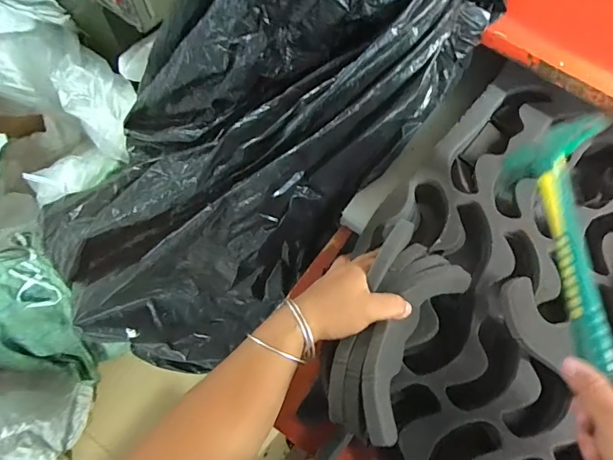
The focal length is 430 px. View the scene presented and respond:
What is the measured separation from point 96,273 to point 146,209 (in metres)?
0.203

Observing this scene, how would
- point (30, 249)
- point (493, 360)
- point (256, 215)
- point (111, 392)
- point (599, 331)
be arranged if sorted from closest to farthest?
point (599, 331), point (493, 360), point (256, 215), point (30, 249), point (111, 392)

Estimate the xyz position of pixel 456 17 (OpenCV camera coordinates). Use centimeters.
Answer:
(16.2, -22.7, 44.3)

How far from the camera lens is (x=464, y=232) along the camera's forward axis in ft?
1.534

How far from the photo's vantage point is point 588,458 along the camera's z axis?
12.25 inches

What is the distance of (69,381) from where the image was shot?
1208 millimetres

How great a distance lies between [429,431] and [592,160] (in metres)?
0.418

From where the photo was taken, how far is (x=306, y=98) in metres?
0.472

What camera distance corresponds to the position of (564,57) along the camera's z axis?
0.467m

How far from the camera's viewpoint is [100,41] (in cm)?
116.2

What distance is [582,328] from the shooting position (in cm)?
33.5

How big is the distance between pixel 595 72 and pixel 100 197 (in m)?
0.633

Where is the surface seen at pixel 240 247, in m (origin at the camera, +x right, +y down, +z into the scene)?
(-0.082, 0.022, 0.553)

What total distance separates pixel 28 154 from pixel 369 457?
135.3cm

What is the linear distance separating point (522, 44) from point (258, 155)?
13.21 inches

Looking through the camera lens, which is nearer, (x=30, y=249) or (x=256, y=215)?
(x=256, y=215)

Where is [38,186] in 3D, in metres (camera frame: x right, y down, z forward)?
(-0.608, -0.099, 1.054)

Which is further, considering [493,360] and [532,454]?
[493,360]

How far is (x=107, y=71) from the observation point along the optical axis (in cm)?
110.1

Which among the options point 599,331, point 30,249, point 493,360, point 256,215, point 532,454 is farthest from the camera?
point 30,249

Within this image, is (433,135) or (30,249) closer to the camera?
(433,135)

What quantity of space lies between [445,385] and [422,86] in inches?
12.58

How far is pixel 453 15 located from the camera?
0.437m
